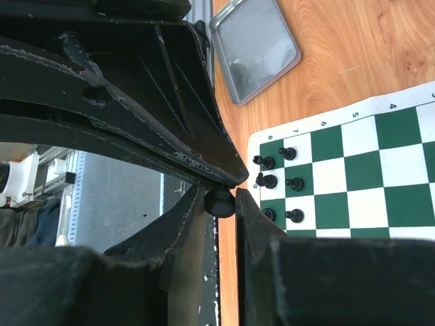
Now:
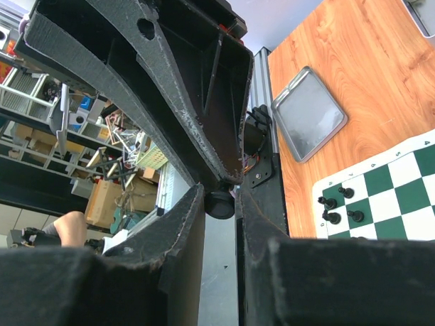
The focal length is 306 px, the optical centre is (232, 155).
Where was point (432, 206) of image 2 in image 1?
[384, 187]
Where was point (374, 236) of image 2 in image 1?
[314, 211]
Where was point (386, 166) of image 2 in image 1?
[339, 128]
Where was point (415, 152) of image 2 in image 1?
[376, 116]
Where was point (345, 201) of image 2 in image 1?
[285, 163]
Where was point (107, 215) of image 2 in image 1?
hidden
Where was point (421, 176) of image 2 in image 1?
[379, 148]
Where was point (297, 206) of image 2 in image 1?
hidden
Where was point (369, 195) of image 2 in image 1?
[313, 160]
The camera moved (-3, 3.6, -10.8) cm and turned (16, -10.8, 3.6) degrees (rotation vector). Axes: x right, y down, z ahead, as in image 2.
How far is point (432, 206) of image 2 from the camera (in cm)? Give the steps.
In image 1: (384, 187)
Lens distortion: small
With the camera's turn undone = (384, 187) rotated by (-16, 10.8, -3.6) degrees = (485, 275)
Shift in y = 275 - 206 = 69 px
Pixels from centre = 275 - 155 = 120 px
Depth = (focal length * move down - pixels from centre * move ahead) / shift = (306 * 3.6 - 120 * (-10.8)) / 69 = (1101.6 - (-1296)) / 69 = 2397.6 / 69 = 34.7 cm
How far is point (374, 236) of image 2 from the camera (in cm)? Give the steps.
In image 1: (314, 211)
Lens distortion: small
With the camera's turn undone = (314, 211) rotated by (-16, 10.8, -3.6) degrees = (399, 307)
Shift in y = 307 - 236 = 71 px
Pixels from centre = 307 - 155 = 152 px
Depth = (focal length * move down - pixels from centre * move ahead) / shift = (306 * 3.6 - 152 * (-10.8)) / 71 = (1101.6 - (-1641.6)) / 71 = 2743.2 / 71 = 38.6 cm
